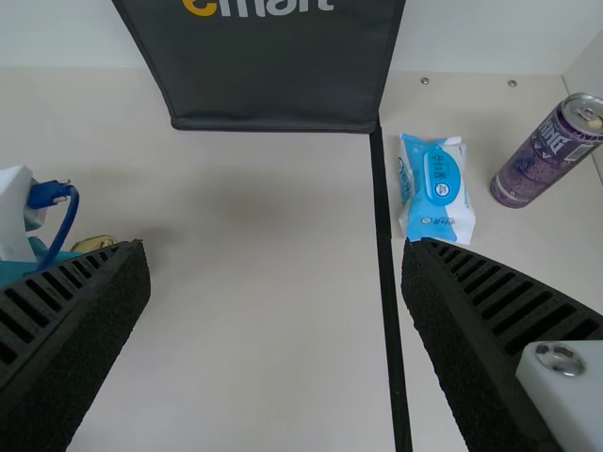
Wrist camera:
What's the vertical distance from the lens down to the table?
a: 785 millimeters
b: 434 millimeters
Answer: b
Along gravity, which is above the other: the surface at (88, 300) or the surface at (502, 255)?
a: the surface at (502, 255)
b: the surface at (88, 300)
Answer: b
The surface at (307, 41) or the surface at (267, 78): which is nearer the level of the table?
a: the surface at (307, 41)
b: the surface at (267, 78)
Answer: b
